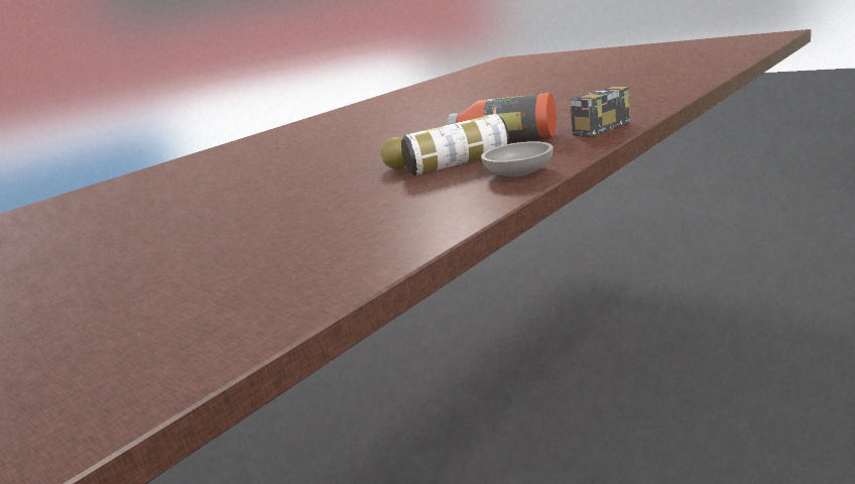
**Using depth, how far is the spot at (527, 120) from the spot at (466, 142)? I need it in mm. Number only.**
115

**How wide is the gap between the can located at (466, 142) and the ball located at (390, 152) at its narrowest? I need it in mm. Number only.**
8

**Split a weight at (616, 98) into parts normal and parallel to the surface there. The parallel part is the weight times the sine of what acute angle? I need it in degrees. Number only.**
90

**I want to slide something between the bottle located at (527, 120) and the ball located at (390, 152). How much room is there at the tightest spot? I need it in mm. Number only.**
88

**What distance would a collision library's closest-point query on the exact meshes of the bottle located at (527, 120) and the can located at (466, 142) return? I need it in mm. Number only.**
24

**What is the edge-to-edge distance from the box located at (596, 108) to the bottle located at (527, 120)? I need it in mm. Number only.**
28

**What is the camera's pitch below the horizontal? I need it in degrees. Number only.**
21

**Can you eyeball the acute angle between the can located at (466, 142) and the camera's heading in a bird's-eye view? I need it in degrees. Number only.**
76

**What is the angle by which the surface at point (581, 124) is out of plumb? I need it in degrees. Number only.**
0

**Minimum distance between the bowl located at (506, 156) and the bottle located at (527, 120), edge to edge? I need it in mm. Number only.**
97

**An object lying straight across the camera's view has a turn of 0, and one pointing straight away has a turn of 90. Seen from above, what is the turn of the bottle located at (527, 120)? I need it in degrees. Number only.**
23

